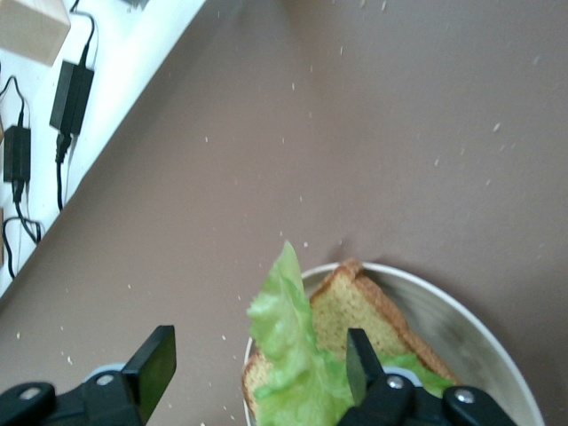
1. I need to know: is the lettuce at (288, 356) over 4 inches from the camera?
yes
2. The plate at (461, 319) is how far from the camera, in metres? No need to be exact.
0.19 metres
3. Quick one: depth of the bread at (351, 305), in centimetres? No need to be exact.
21 centimetres
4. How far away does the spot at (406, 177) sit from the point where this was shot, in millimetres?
238 millimetres
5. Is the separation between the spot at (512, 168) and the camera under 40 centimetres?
yes
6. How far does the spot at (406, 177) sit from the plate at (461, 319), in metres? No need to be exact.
0.10 metres
